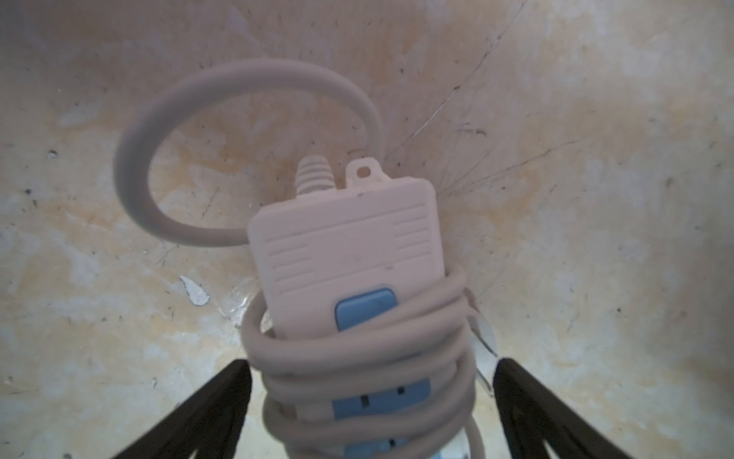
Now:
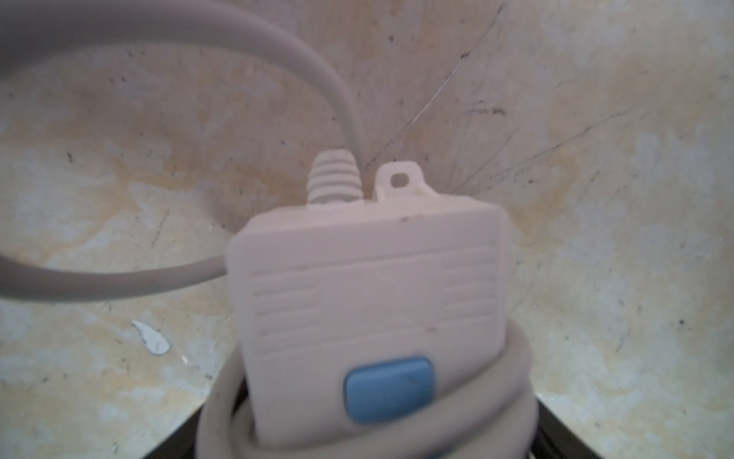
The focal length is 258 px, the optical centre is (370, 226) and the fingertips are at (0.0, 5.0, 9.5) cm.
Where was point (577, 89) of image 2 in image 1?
[541, 120]
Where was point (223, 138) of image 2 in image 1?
[266, 135]
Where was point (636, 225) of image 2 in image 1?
[584, 229]
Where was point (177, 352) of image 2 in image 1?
[214, 305]
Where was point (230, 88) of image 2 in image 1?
[275, 97]
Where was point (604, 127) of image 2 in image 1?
[561, 151]
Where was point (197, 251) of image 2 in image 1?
[237, 223]
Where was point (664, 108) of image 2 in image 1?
[607, 140]
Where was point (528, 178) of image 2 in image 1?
[501, 185]
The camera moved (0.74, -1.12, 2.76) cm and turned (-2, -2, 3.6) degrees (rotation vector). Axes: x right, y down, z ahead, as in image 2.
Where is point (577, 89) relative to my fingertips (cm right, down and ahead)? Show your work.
Same point in image 1: (541, 120)
Lens distortion: small
Without the rotation = (541, 120) rotated by (2, 2, -3.6) degrees = (550, 95)
Shift in x = 550 − 577 = -27 px
Pixels from centre = 550 − 370 = 180 px
Depth = (focal length × move right − pixels from centre × move ahead) ÷ shift = (258 × 0.74 − 180 × 2.76) ÷ (-27) = (190.92 − 496.8) ÷ (-27) = -305.88 ÷ (-27) = 11.3 cm
Right of the camera ≈ 9.1 cm
Down from the camera ≈ -5.6 cm
From the fingertips = (right, down, depth) − fingertips = (9.1, -5.6, 11.3) − (0.0, 5.0, 9.5) = (9.1, -10.6, 1.8) cm
Between the fingers? no
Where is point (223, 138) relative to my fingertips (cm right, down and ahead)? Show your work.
Same point in image 1: (266, 135)
Lens distortion: small
Without the rotation = (266, 135) rotated by (2, 2, -3.6) degrees = (269, 133)
Shift in x = 269 − 223 = 46 px
Pixels from centre = 269 − 370 = -101 px
Depth = (focal length × move right − pixels from centre × move ahead) ÷ shift = (258 × 0.74 − (-101) × 2.76) ÷ 46 = (190.92 − (-278.76)) ÷ 46 = 469.68 ÷ 46 = 10.2 cm
Right of the camera ≈ -5.9 cm
Down from the camera ≈ -3.3 cm
From the fingertips = (right, down, depth) − fingertips = (-5.9, -3.3, 10.2) − (0.0, 5.0, 9.5) = (-5.9, -8.3, 0.7) cm
Between the fingers? no
